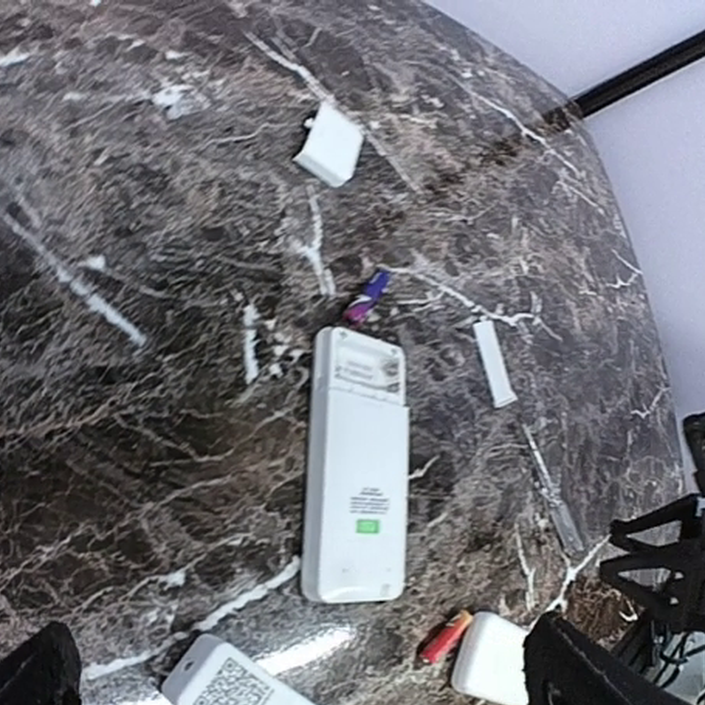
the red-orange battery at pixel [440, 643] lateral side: right
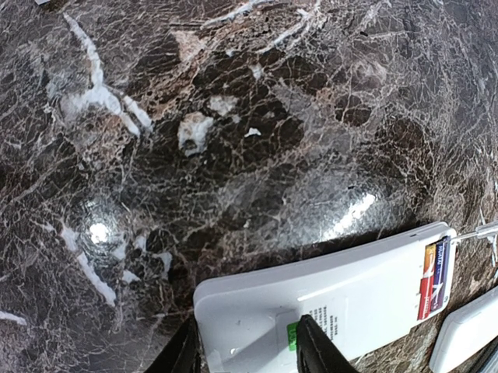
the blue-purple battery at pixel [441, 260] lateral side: right
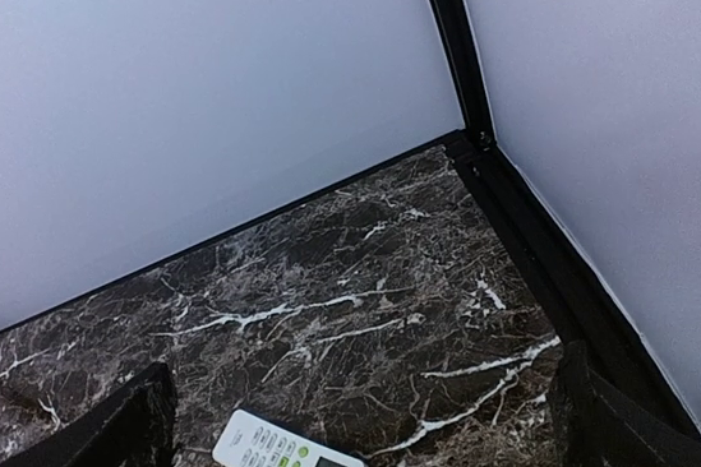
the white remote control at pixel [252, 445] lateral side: left
